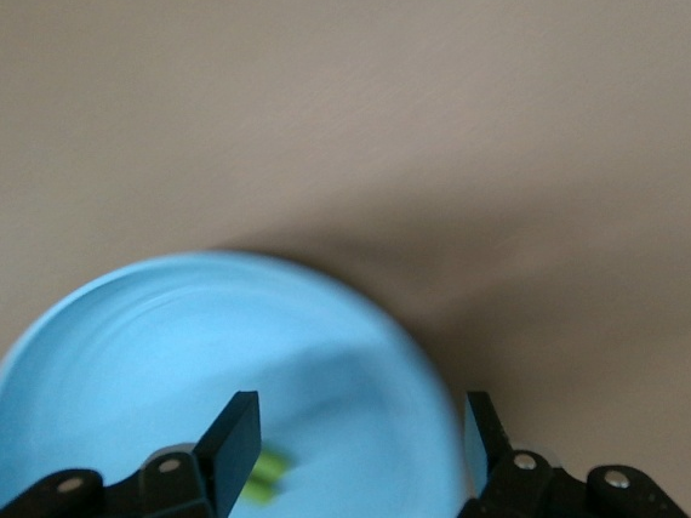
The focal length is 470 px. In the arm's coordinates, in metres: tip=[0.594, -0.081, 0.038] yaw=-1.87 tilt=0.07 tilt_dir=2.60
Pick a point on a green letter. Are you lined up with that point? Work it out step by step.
Green letter: at (270, 473)
Where the gripper would land: (368, 365)
Gap right in the image: about -0.045 m
Gap up in the image: about -0.051 m
Image right, in the arm's axes = (cos(yaw), sin(yaw)) = (cos(-1.87), sin(-1.87)) = (-0.295, -0.956)
Image up, in the arm's axes = (-sin(yaw), cos(yaw)) = (0.956, -0.295)
Move = gap right * image right + gap up * image up = -0.045 * (-0.295, -0.956) + (-0.051) * (0.956, -0.295) = (-0.035, 0.058) m
New position = tip + move = (0.594, -0.081) + (-0.035, 0.058) = (0.559, -0.023) m
Distance to move = sqrt((-0.035)^2 + 0.058^2) = 0.068 m
Lined up (within 0.02 m)? 0.068 >= 0.02, so no
